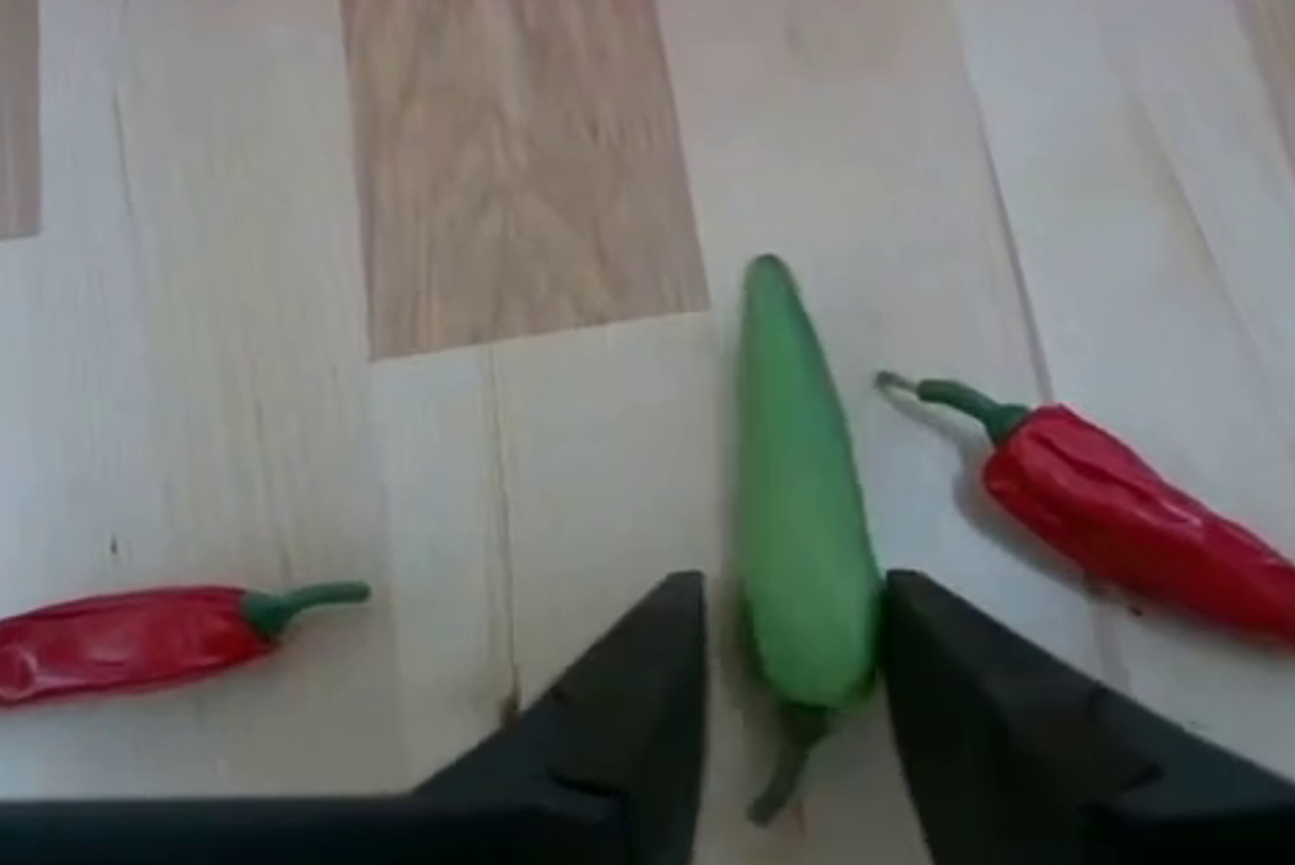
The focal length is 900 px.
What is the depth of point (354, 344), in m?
0.12
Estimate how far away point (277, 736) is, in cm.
10.9
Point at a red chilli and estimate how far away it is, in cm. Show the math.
Position in the image: (78, 645)
Edge pixels: (78, 602), (96, 691)
Size in pixels = √((96 - 78)² + (691 - 602)²) = 91 px
Real size ≈ 1.1 cm
Depth = focal length · real size / size in pixels = 900 · 1.1 / 91 = 10.9 cm
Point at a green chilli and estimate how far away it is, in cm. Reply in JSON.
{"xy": [802, 485], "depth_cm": 10.4}
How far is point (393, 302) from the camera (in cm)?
12.2
